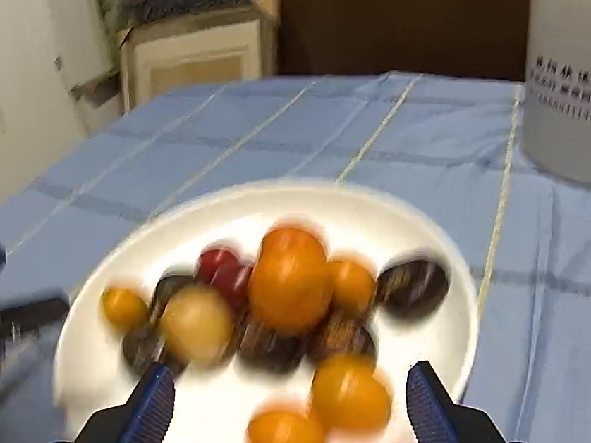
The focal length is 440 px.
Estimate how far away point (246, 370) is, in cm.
24.8
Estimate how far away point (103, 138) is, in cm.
63.5
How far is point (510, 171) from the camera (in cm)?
38.3
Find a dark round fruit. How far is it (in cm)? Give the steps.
Location: (412, 288)
Endpoints: (378, 301), (448, 277)
Apparent size = sqrt((448 - 378)**2 + (301 - 277)**2) = 74 px
Physical size ~ 4.4 cm
Distance from the camera = focal length * physical size / apparent size = 440 * 4.4 / 74 = 26.2 cm
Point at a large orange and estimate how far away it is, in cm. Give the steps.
Location: (290, 284)
Endpoints: (289, 249), (289, 334)
Apparent size = 334 - 249 = 85 px
Physical size ~ 4.4 cm
Distance from the camera = focal length * physical size / apparent size = 440 * 4.4 / 85 = 22.8 cm
